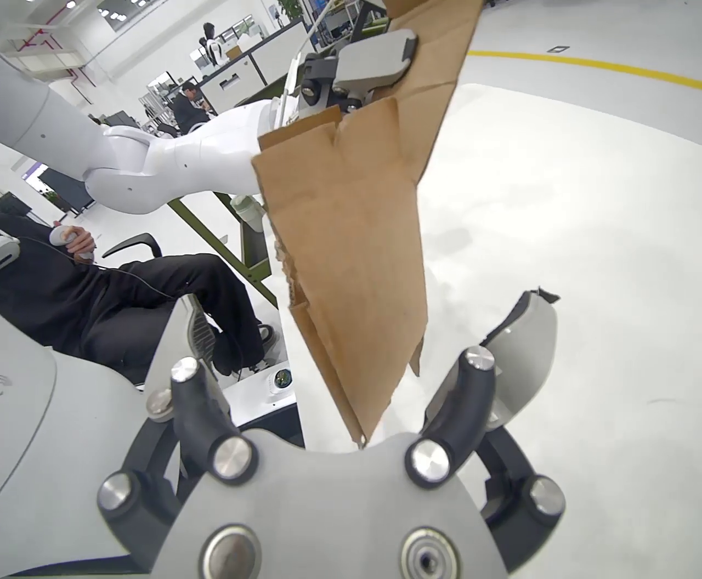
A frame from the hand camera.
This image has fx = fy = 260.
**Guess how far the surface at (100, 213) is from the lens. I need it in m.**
3.992 m or so.

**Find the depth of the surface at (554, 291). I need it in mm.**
I'd say 259 mm.

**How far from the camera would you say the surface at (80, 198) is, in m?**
It's roughly 3.706 m from the lens.

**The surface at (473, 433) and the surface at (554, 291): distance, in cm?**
That's roughly 27.8 cm.

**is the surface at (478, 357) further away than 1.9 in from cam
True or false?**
True

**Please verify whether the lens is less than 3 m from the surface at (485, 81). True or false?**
True

